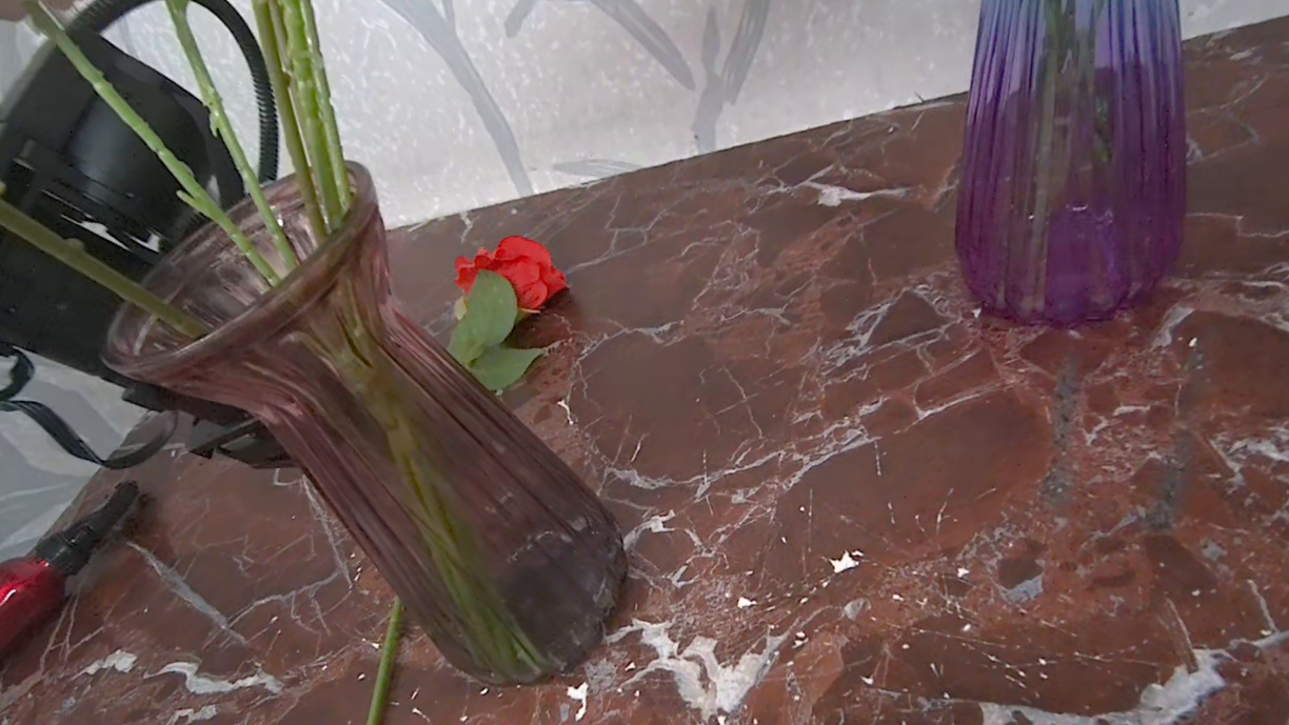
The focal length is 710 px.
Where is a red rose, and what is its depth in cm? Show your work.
Location: (516, 270)
Edges: (475, 256), (567, 289)
Span in pixels = √((567 - 475)² + (289 - 256)²) = 98 px
True span ≈ 7.2 cm
Depth = focal length × true span / span in pixels = 710 × 7.2 / 98 = 52.2 cm
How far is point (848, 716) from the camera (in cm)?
29.2
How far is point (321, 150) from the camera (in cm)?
21.5
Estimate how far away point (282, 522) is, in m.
0.513
